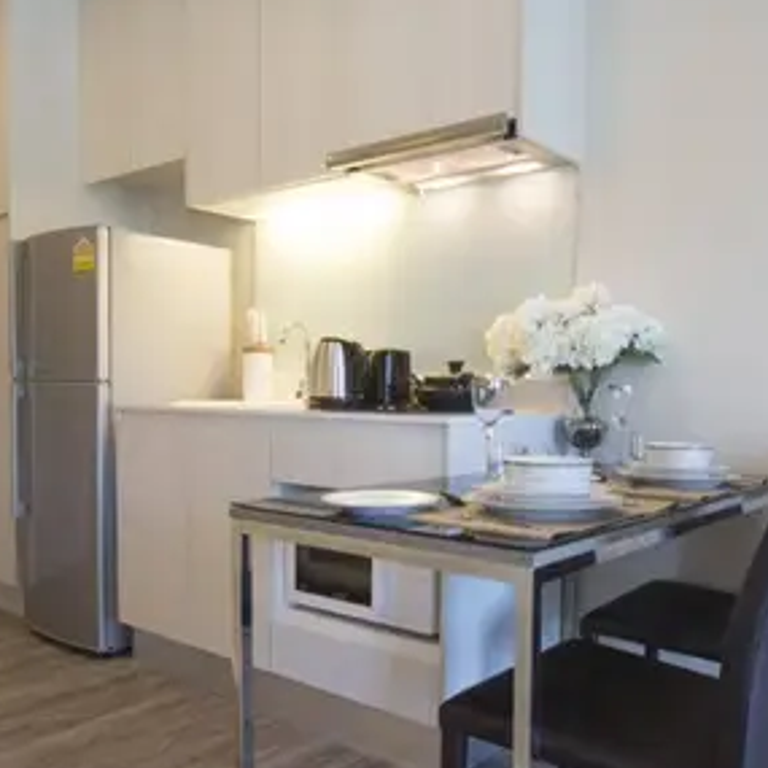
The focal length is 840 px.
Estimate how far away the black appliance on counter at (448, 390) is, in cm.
235.5
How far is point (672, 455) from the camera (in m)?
1.980
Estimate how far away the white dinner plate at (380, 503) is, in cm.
140.6
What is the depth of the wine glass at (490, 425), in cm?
205.5
